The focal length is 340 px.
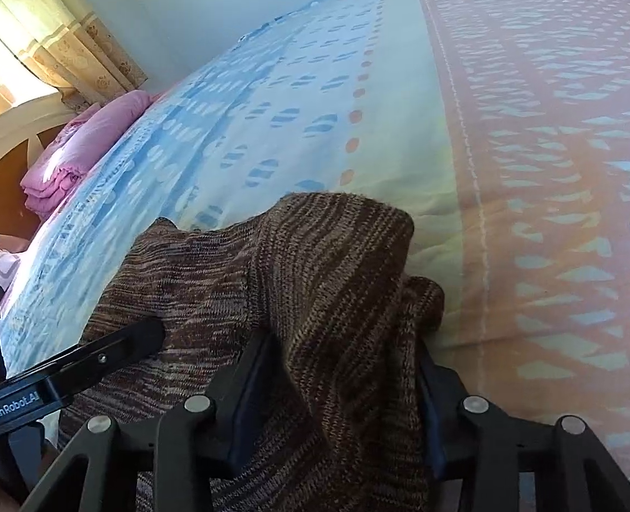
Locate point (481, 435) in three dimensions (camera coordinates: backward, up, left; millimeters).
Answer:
(-60, -39, -35)

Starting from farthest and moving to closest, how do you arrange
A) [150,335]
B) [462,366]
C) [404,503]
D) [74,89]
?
[74,89]
[150,335]
[462,366]
[404,503]

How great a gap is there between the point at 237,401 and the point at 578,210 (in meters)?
0.136

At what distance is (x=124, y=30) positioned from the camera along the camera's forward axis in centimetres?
153.5

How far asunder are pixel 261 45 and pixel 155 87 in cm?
145.2

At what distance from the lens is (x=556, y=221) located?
0.351 ft

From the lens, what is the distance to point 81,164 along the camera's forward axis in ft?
3.050

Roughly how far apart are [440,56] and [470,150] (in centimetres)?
14.0

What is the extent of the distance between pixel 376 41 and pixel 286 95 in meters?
0.122

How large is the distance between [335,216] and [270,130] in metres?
0.210

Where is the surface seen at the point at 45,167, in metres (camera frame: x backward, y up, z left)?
(-0.991, 0.335, 1.061)

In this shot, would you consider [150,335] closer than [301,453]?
No

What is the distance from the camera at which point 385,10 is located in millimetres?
412

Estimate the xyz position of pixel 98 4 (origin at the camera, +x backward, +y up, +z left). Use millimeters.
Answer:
(-1329, 1522, 1360)

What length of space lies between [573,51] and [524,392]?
241 mm

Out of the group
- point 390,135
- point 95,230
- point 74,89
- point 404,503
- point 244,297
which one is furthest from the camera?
point 74,89

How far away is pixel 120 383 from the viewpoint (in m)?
0.138

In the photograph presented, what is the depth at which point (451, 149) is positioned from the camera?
165mm

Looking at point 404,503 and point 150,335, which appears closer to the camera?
point 404,503

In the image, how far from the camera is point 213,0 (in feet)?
5.386

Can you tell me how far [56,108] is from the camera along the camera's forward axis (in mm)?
1157

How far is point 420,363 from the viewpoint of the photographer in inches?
3.55

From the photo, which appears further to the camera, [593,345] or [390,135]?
[390,135]
